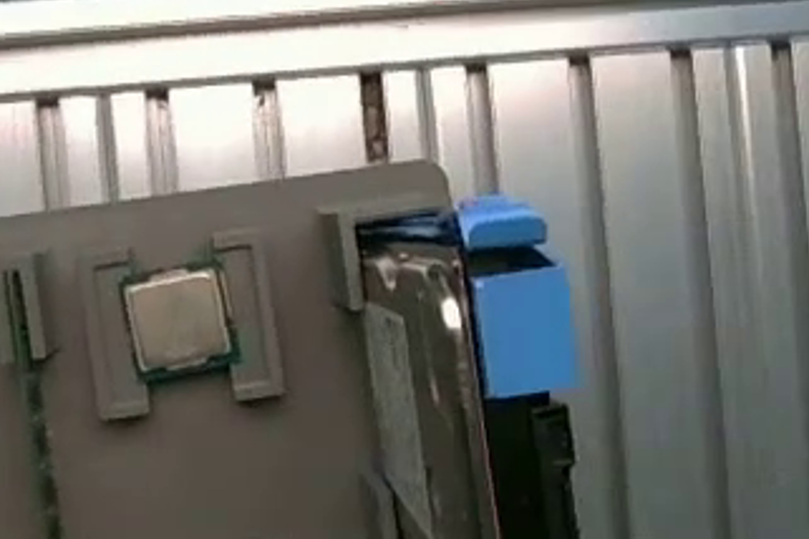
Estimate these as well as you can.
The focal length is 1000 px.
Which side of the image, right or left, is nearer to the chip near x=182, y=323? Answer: left
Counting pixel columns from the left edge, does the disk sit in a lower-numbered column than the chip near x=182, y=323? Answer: no
